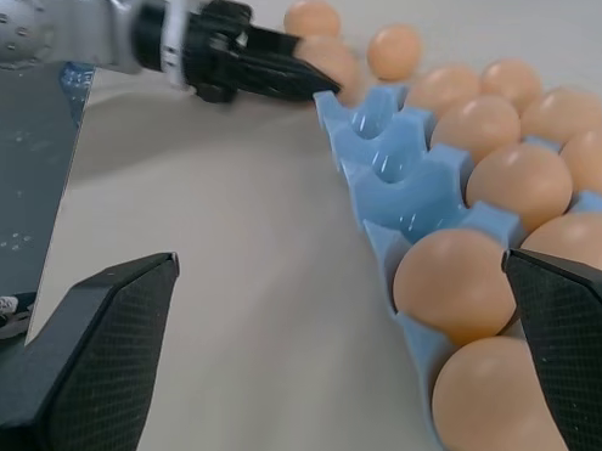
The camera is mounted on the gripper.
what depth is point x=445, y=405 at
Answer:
0.129 m
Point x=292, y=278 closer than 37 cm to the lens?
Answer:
yes
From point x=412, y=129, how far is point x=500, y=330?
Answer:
0.130 m
